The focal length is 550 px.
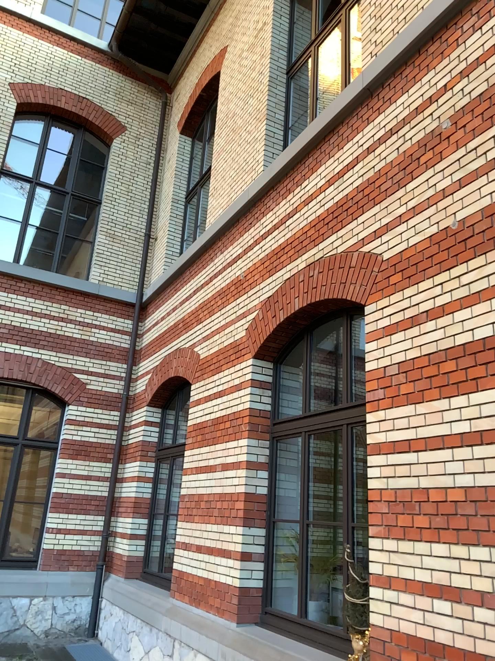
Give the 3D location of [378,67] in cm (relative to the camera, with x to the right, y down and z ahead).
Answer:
(105, -203, 434)

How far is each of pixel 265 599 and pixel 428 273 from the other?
3023 millimetres

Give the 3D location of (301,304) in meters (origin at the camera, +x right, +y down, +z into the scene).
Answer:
(0.48, -0.16, 4.80)

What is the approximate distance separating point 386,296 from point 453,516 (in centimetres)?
149

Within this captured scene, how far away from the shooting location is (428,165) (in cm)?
369

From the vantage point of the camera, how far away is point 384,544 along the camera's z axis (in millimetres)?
3293

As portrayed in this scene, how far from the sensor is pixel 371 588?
10.8 feet

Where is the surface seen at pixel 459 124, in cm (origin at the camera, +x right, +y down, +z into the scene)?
(136, -127, 350)

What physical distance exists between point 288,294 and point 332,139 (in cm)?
143

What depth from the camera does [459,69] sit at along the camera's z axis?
141 inches

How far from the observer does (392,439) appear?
3.44 m

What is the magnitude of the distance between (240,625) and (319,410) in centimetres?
200

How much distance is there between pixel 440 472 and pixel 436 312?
0.94 metres

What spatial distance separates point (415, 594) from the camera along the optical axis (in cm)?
300

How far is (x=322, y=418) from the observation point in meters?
4.55

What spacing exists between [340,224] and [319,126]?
951 millimetres

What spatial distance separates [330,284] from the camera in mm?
4484

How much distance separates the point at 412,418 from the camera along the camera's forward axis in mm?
3320
